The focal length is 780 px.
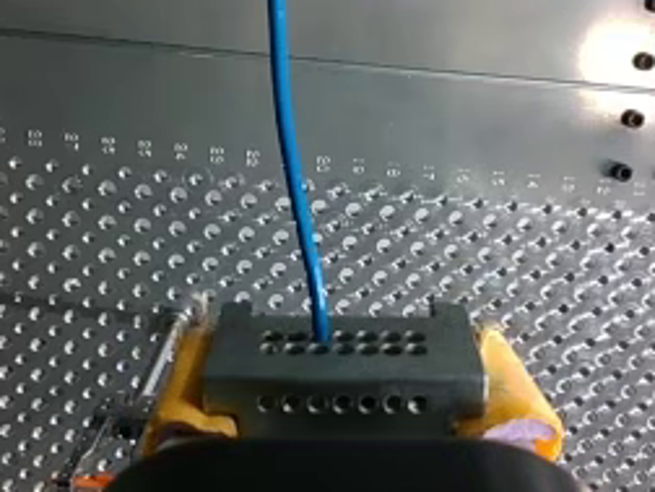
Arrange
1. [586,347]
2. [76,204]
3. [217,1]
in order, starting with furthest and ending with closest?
1. [586,347]
2. [76,204]
3. [217,1]

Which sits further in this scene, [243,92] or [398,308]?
[398,308]

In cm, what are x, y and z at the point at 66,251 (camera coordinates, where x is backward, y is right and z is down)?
(-45.5, -15.2, 0.3)

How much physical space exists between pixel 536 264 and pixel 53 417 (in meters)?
0.309

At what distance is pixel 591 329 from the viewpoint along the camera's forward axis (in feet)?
1.545

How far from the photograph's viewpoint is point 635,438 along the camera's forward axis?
495mm

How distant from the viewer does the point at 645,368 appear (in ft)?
1.573

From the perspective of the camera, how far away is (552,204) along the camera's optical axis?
17.61 inches

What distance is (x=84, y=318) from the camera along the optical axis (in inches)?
18.38

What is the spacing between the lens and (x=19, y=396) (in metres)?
0.483

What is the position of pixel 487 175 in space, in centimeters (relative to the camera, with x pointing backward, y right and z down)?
(-44.2, 9.0, -4.0)

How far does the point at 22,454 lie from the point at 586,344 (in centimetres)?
35.7

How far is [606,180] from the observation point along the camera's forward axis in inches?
17.44

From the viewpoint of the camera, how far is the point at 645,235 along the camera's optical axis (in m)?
0.453

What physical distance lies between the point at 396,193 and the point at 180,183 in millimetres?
122

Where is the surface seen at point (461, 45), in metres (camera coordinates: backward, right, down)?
(-0.420, 0.072, -0.107)

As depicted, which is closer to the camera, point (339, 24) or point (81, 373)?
point (339, 24)

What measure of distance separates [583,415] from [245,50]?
30.1 centimetres

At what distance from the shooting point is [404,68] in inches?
16.72

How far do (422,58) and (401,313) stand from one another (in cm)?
14.9

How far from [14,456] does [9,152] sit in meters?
0.195

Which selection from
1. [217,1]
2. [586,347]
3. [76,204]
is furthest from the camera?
[586,347]

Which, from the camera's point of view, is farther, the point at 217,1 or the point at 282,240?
the point at 282,240
